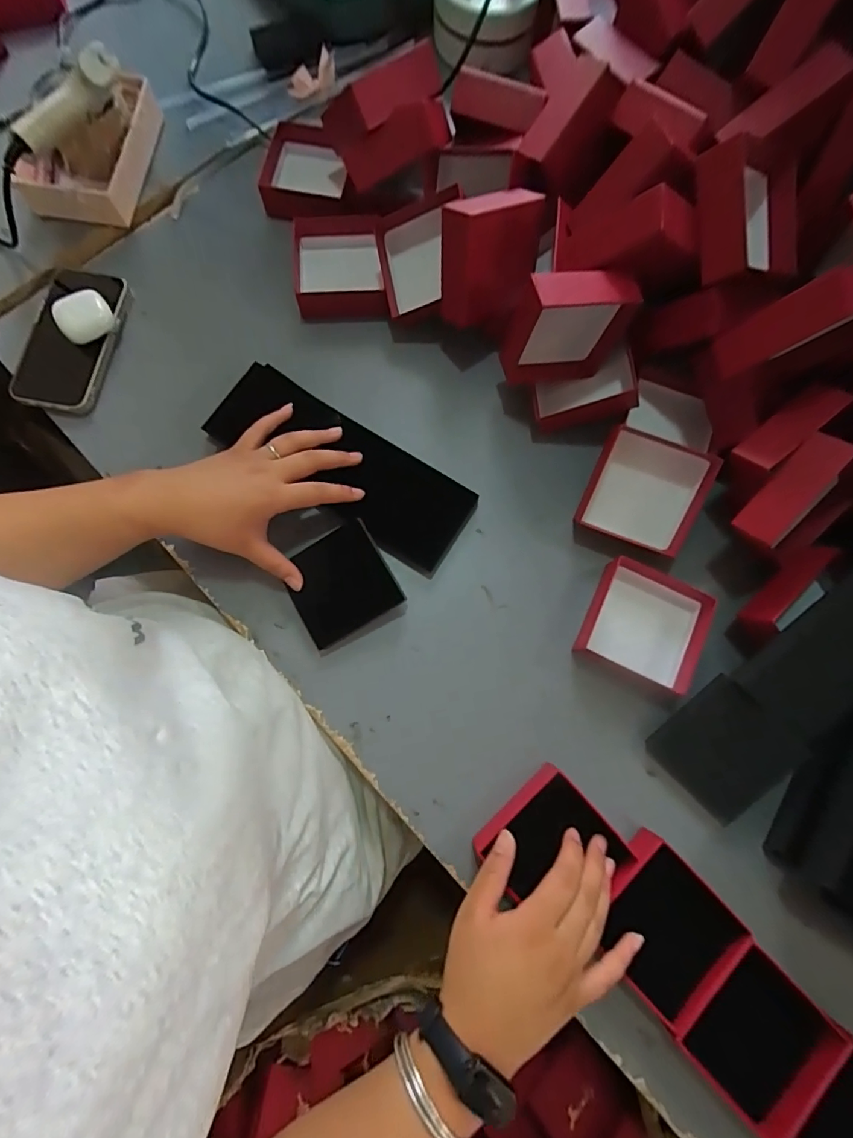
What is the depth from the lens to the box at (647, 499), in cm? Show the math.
Edge pixels: (593, 472), (698, 511)
Real size across the view ≈ 9.7 cm
Apparent size = sqrt((698 - 593)^2 + (511 - 472)^2) = 112 px
Focal length ≈ 480 px
Depth = focal length * real size / apparent size = 480 * 9.7 / 112 = 41.6 cm
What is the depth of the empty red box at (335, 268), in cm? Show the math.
Edge pixels: (343, 215), (342, 319)
Real size across the view ≈ 10.4 cm
Apparent size = sqrt((343 - 342)^2 + (319 - 215)^2) = 104 px
Depth = focal length * real size / apparent size = 480 * 10.4 / 104 = 48.0 cm
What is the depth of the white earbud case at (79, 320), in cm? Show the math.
Edge pixels: (69, 293), (97, 340)
Real size across the view ≈ 5.2 cm
Apparent size = sqrt((97 - 69)^2 + (340 - 293)^2) = 55 px
Depth = focal length * real size / apparent size = 480 * 5.2 / 55 = 45.4 cm
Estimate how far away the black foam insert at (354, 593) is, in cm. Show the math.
Edge pixels: (297, 613), (385, 561)
Real size across the view ≈ 8.8 cm
Apparent size = sqrt((385 - 297)^2 + (613 - 561)^2) = 102 px
Depth = focal length * real size / apparent size = 480 * 8.8 / 102 = 41.4 cm
